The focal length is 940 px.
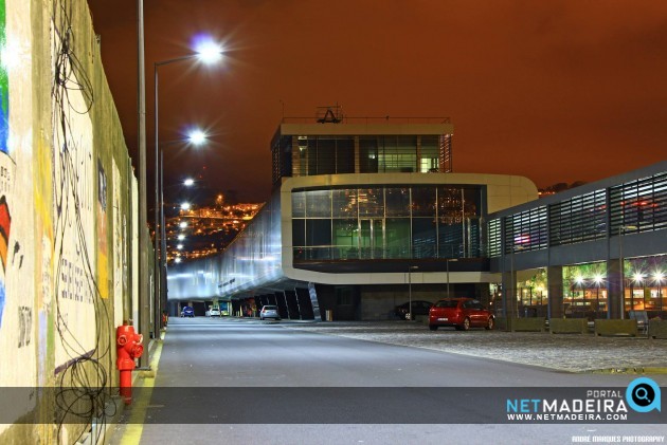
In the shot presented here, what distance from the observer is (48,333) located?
6594 mm

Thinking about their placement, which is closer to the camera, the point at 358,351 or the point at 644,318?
the point at 358,351

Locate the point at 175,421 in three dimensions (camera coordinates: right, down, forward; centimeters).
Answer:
(-189, 238, 1121)

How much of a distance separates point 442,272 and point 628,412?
199ft

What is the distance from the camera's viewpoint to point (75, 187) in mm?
8453

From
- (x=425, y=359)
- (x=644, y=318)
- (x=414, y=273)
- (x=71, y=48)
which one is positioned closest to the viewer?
(x=71, y=48)

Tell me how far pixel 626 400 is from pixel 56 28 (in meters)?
9.14

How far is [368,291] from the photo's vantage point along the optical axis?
240 ft

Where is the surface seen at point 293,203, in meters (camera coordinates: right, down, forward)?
(-3.05, -1.47, 72.19)

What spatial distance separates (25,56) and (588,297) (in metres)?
57.4

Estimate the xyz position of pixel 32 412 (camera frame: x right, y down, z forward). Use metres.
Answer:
(-1.89, 1.20, 5.89)

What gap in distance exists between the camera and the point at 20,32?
553 cm

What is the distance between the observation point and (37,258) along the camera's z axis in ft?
19.8

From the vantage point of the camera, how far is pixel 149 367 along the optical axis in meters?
18.9

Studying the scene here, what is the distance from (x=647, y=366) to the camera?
18.5m

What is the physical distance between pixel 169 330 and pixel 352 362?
33.4 m

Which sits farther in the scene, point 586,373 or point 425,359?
point 425,359

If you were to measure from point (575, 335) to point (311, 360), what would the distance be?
19.8m

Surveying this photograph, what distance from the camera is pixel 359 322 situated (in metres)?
64.4

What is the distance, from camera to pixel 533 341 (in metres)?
32.0

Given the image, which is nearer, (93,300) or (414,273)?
(93,300)

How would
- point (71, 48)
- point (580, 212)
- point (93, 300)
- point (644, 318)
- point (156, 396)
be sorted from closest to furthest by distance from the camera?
point (71, 48), point (93, 300), point (156, 396), point (644, 318), point (580, 212)

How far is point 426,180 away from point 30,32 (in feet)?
222
